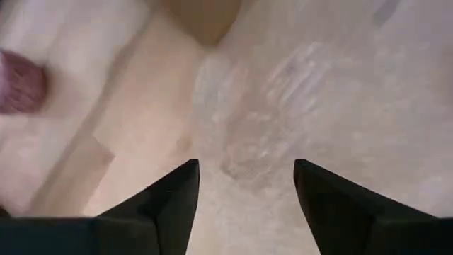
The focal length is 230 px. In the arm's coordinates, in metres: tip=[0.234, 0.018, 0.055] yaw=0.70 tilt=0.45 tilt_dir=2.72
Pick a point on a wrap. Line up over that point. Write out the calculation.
Wrap: at (255, 142)
Going straight down, the gripper lands at: (260, 159)
Error right in the image ≈ -0.003 m
Error up in the image ≈ 0.014 m
Image right, in the arm's axes = (cos(yaw), sin(yaw)) = (cos(0.70), sin(0.70)) = (0.765, 0.644)
Image up, in the arm's axes = (-sin(yaw), cos(yaw)) = (-0.644, 0.765)
Move = error right × image right + error up × image up = -0.003 × (0.765, 0.644) + 0.014 × (-0.644, 0.765) = (-0.011, 0.009) m
Target = tip + move = (0.234, 0.018) + (-0.011, 0.009) = (0.223, 0.027) m
Distance to move = √((-0.011)² + 0.009²) = 0.014 m
Already lined up (within 0.02 m)? 0.014 < 0.02, so yes
